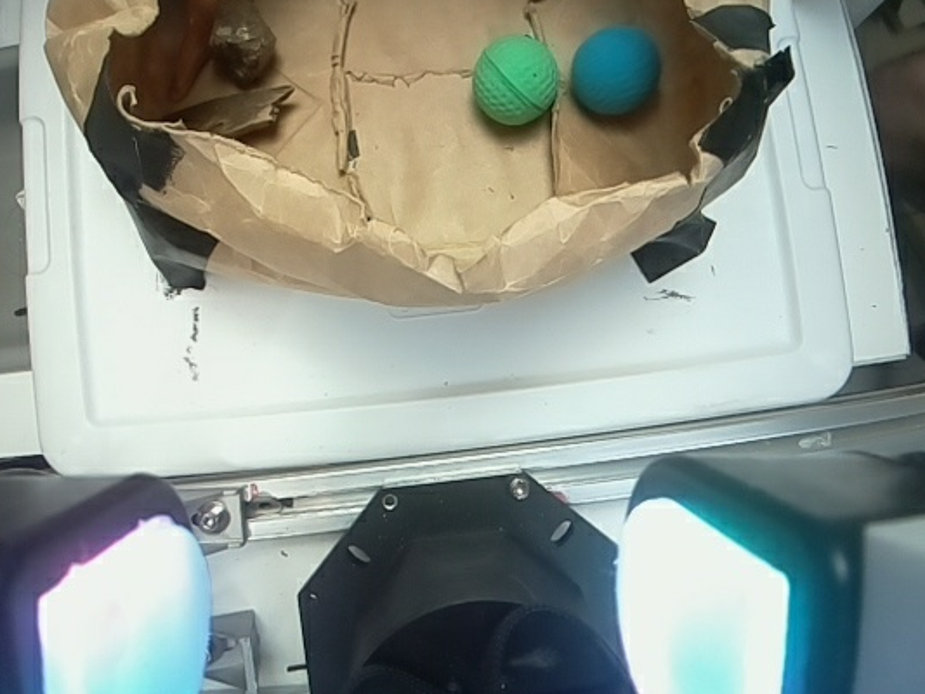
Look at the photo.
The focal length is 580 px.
Width of the blue ball at x=616, y=65 greater than 2.3cm?
yes
Width of the teal-green ball at x=516, y=78 greater than 2cm?
yes
Please tell me the depth of the teal-green ball at x=516, y=78 as seen from the camera. A rough figure will do.
Looking through the camera, the teal-green ball at x=516, y=78 is about 26cm away.
